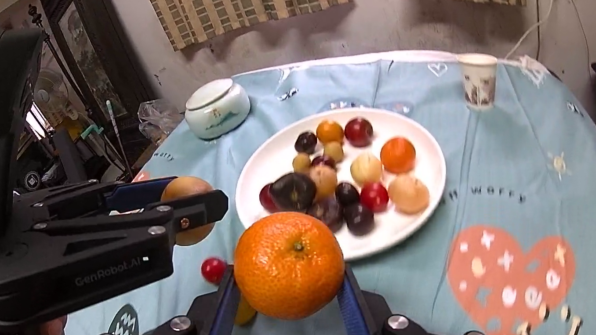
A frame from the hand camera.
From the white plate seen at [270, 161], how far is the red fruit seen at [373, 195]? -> 16.9 centimeters.
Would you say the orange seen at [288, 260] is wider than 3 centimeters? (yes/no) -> Yes.
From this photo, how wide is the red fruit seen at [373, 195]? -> 3.0 centimeters.
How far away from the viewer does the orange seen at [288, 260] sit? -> 9.3 centimeters.
